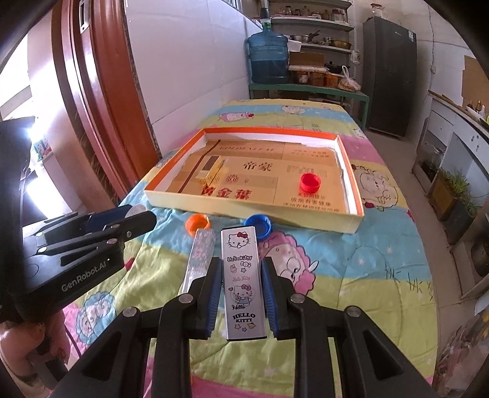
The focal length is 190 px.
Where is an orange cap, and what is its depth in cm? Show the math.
Pixel: (197, 222)
Opposite edges: (186, 230), (207, 217)
Size in the image = sqrt((207 - 186)^2 + (230 - 217)^2) = 25 px
True size ≈ 3.2 cm
Depth = focal length * true size / size in the image = 190 * 3.2 / 25 = 24.3 cm
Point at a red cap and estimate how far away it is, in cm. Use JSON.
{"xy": [310, 181], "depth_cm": 26.4}
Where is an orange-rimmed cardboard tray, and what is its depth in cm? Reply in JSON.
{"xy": [247, 211], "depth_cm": 22.3}
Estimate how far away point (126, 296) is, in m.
0.172
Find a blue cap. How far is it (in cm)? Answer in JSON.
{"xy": [260, 224], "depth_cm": 22.2}
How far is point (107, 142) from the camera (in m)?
0.306
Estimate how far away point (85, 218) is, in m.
0.128
